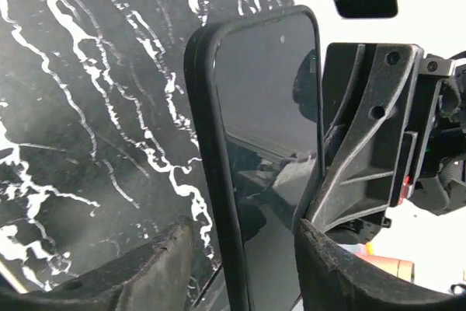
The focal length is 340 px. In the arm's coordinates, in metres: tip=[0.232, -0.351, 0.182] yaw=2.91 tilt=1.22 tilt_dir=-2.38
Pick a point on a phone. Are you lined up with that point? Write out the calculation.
Phone: pixel (252, 56)
Spot straight below the gripper: (242, 223)
Error right in the image ≈ -0.027 m, after correcting for the viewing angle (in raw pixels, the point is right of the landing spot)
Error up in the image ≈ 0.061 m
Image right, in the arm's axes = (cos(yaw), sin(yaw)) = (cos(2.91), sin(2.91)) = (-0.973, 0.230)
Image up, in the arm's axes = (-sin(yaw), cos(yaw)) = (-0.230, -0.973)
Move = error right * image right + error up * image up = -0.027 * (-0.973, 0.230) + 0.061 * (-0.230, -0.973) = (0.012, -0.066) m
New position = tip + move = (0.232, -0.351) + (0.012, -0.066) = (0.244, -0.417) m
Distance to move = sqrt(0.012^2 + (-0.066)^2) = 0.067 m
Lined up (within 0.02 m)? 0.067 >= 0.02, so no
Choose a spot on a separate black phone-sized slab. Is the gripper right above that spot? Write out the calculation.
Separate black phone-sized slab: pixel (262, 306)
Spot straight below the gripper: (242, 223)
Error right in the image ≈ 0.015 m
Error up in the image ≈ -0.041 m
Image right, in the arm's axes = (cos(yaw), sin(yaw)) = (cos(2.91), sin(2.91)) = (-0.973, 0.230)
Image up, in the arm's axes = (-sin(yaw), cos(yaw)) = (-0.230, -0.973)
Move = error right * image right + error up * image up = 0.015 * (-0.973, 0.230) + (-0.041) * (-0.230, -0.973) = (-0.005, 0.043) m
New position = tip + move = (0.232, -0.351) + (-0.005, 0.043) = (0.227, -0.308) m
Distance to move = sqrt((-0.005)^2 + 0.043^2) = 0.043 m
Lined up (within 0.02 m)? 0.043 >= 0.02, so no
